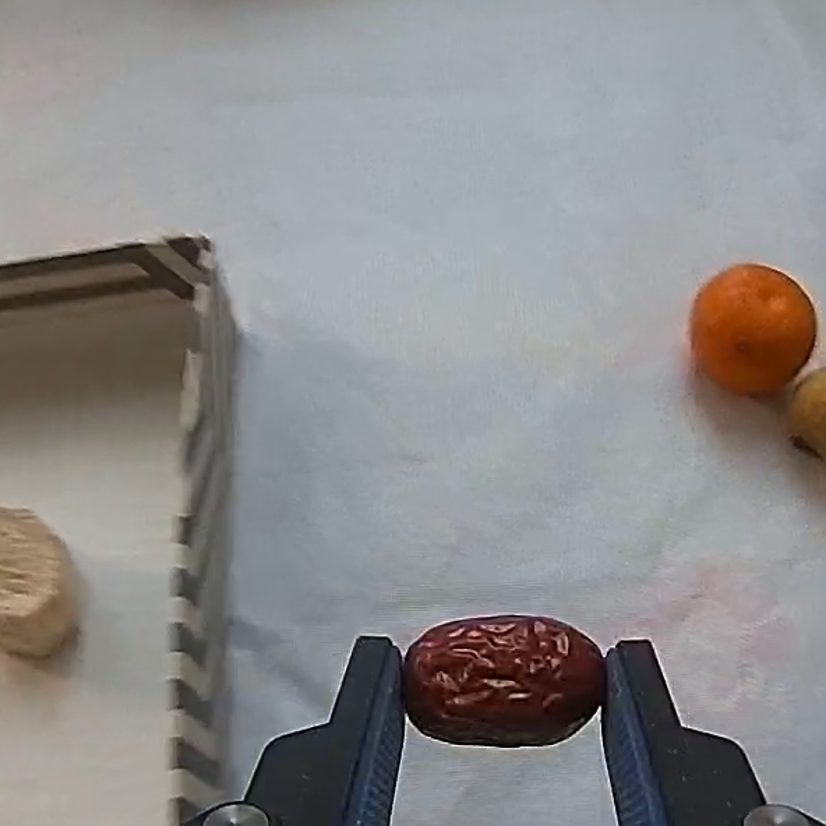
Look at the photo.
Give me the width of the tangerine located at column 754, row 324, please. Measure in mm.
Just about 31 millimetres.
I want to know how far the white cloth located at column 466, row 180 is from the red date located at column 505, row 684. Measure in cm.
Close to 17 centimetres.
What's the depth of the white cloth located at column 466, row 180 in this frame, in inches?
It's 10 inches away.
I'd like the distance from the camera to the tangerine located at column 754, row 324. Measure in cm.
Around 19 centimetres.
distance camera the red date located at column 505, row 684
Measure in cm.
Roughly 11 centimetres.
